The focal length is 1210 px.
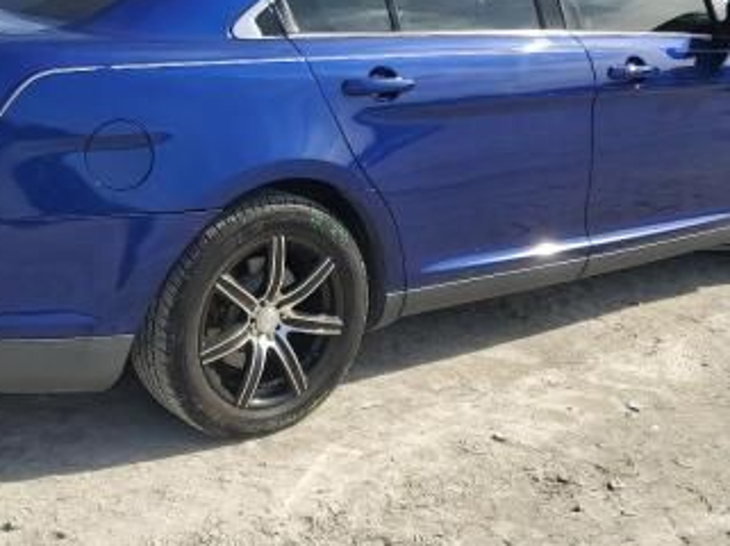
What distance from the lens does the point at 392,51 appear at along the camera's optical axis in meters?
3.79

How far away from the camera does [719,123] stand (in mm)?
4849

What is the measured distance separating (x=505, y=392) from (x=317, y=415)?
69cm

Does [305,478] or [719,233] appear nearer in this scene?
[305,478]

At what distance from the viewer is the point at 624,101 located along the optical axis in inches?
175

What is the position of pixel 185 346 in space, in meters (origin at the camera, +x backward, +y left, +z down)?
(-3.45, 0.51, 0.21)

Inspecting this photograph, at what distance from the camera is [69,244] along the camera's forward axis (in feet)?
10.3

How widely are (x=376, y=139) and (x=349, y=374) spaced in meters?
0.97

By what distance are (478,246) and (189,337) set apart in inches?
45.5

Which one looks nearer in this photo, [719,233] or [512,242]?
[512,242]

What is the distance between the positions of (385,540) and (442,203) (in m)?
1.17

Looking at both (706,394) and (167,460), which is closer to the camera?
(167,460)

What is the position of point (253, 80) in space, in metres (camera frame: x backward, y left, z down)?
(-3.40, 0.32, -0.55)

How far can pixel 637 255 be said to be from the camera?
4.71 m

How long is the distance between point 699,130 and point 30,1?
260cm

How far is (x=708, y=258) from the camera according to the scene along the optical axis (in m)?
5.86

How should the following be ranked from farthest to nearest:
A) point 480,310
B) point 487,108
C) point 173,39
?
1. point 480,310
2. point 487,108
3. point 173,39

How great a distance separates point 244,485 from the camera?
11.5ft

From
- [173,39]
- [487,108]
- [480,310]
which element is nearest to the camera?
[173,39]

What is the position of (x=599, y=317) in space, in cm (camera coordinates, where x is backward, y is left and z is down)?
(-501, -94, 18)

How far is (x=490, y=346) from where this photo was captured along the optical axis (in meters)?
4.64

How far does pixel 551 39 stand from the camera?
426 cm

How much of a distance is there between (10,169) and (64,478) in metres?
0.96
